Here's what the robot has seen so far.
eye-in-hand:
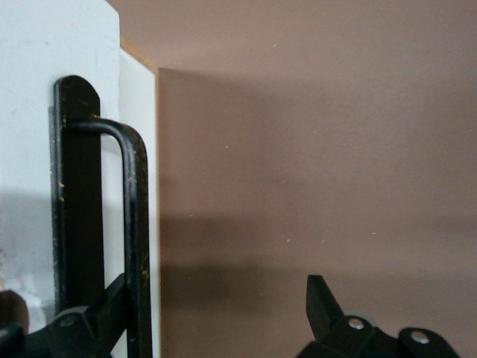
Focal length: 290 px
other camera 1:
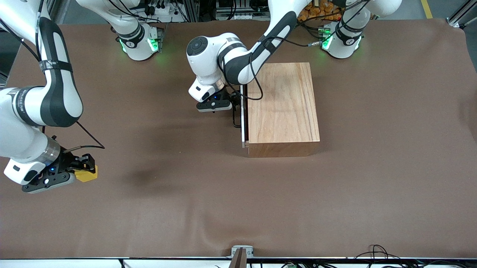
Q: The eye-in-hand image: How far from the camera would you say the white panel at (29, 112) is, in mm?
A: ~126 millimetres
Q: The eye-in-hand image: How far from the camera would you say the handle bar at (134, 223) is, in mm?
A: ~124 millimetres
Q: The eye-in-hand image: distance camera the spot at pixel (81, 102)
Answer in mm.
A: ~145 millimetres
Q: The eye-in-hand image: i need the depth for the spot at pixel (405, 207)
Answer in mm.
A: ~260 millimetres
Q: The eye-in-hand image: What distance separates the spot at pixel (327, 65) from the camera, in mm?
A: ~269 millimetres
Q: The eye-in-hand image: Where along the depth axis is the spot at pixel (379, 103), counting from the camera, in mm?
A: ~262 millimetres
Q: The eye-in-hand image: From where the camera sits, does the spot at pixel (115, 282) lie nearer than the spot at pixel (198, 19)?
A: yes
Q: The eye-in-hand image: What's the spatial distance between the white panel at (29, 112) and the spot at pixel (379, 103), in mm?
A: ~261 millimetres
